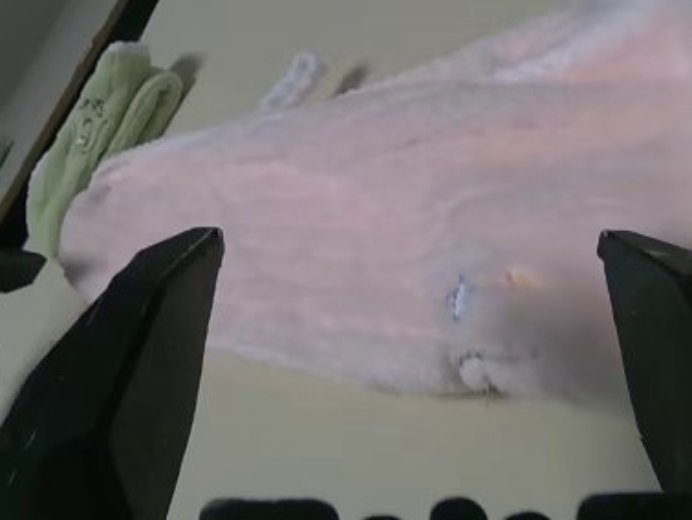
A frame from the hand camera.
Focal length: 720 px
How far are the surface at (17, 169) and the surface at (125, 68) from each other? About 63.3 centimeters.
What is the distance between the camera and the surface at (17, 169)? About 109.2 centimeters.
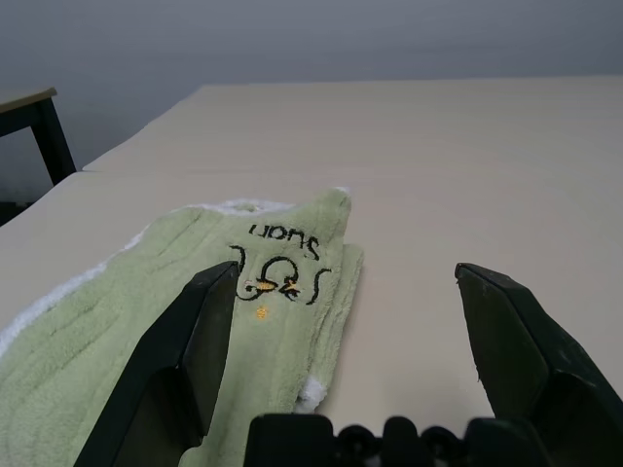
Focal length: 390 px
How far are the surface at (77, 100) and the light green towel at (146, 282) from each other? About 141.7 centimeters.
What is the distance between the camera and the surface at (398, 23)? About 92.2 centimeters.
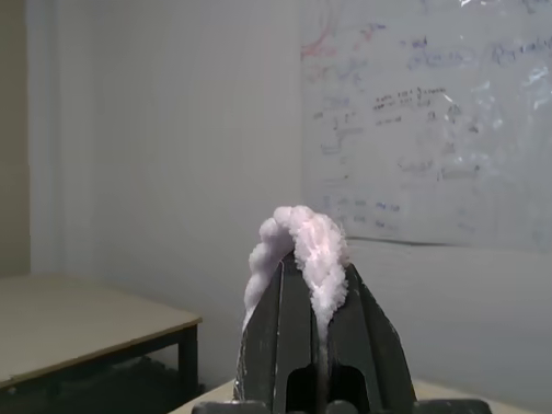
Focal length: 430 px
How far are the surface at (43, 407) and the surface at (89, 105) from each other? About 143.6 centimeters.
What is the distance between the camera and the surface at (91, 154)? About 220.4 centimeters.
